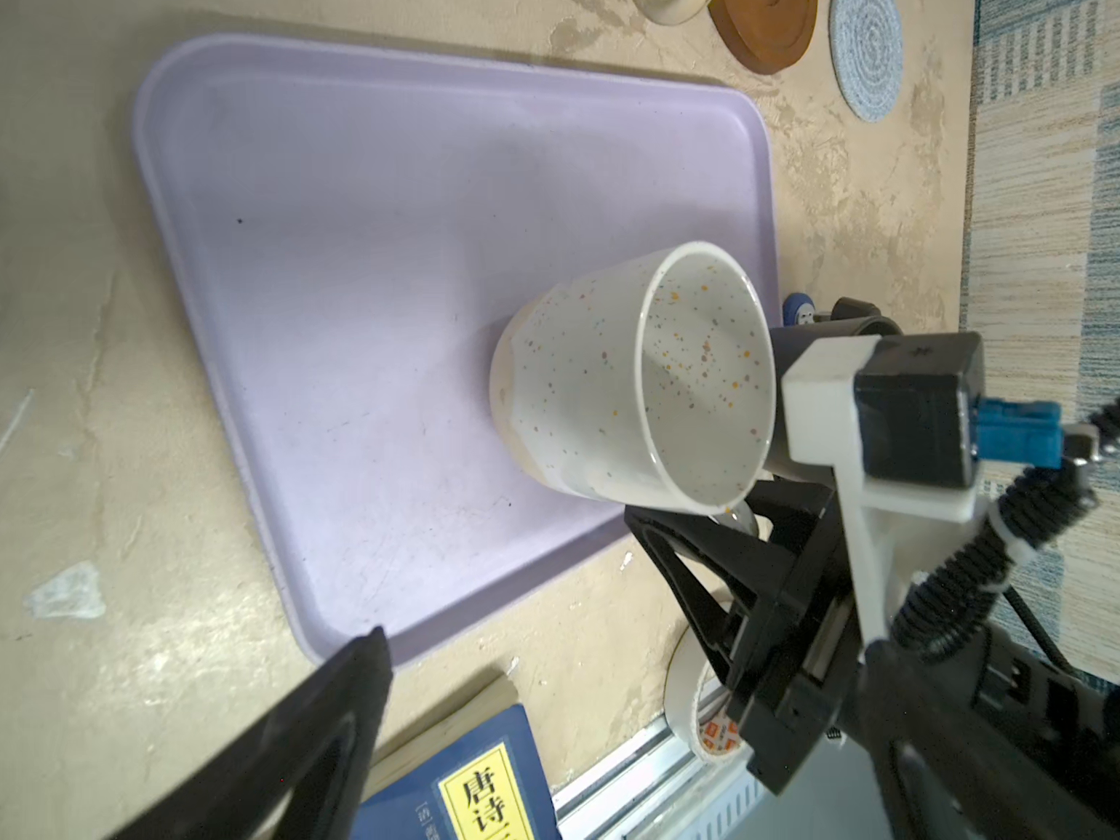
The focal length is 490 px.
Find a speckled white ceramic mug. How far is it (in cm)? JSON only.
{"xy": [633, 372], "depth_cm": 14.7}
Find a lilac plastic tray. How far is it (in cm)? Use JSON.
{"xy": [381, 193], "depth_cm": 19.2}
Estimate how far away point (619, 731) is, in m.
0.298
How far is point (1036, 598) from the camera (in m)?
0.603
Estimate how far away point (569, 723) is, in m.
0.275
